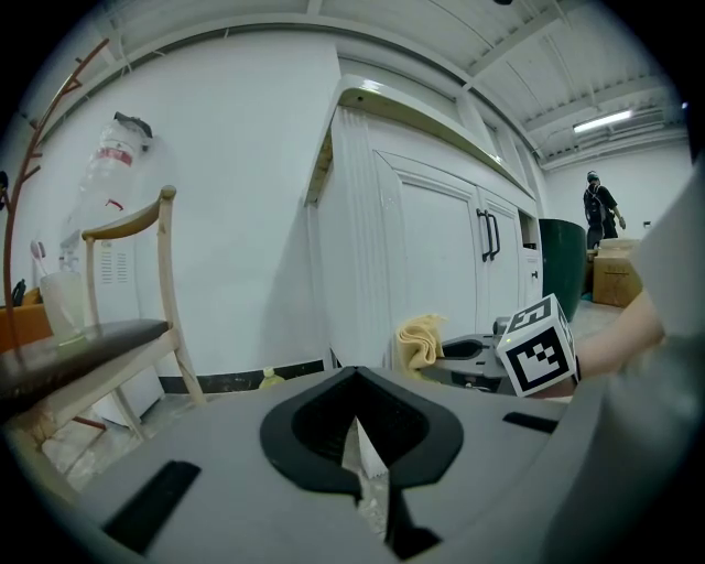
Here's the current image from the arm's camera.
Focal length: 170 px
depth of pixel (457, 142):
11 inches
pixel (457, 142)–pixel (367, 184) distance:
12 inches
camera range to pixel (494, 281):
14 inches
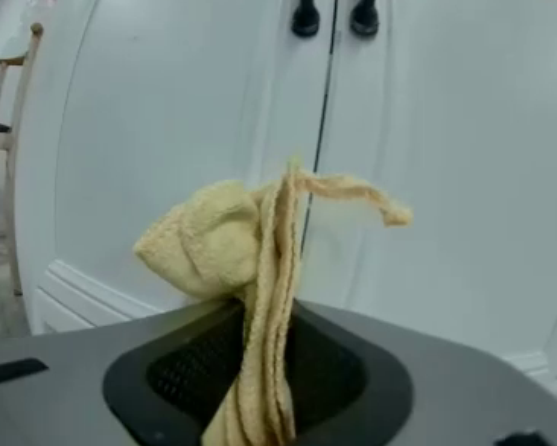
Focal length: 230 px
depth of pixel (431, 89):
4 inches
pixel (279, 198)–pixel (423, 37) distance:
6 inches
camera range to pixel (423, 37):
4 inches
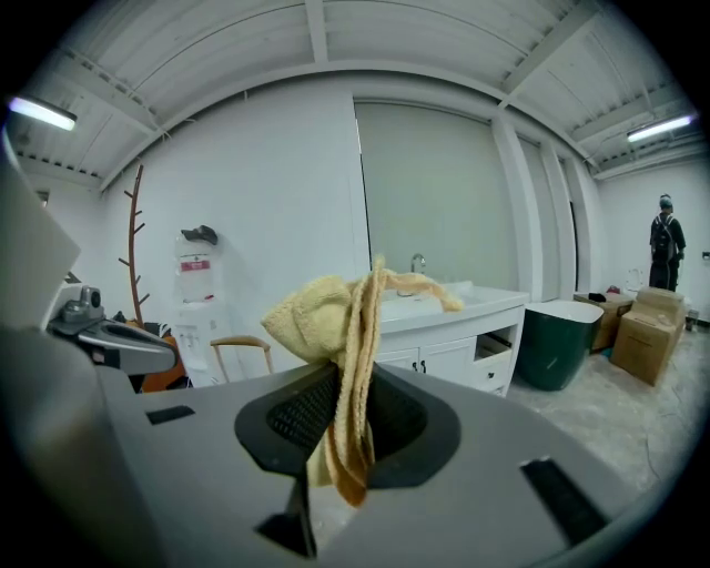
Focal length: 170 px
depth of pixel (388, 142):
46 inches
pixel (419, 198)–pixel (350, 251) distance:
29 inches
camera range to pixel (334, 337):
4 inches
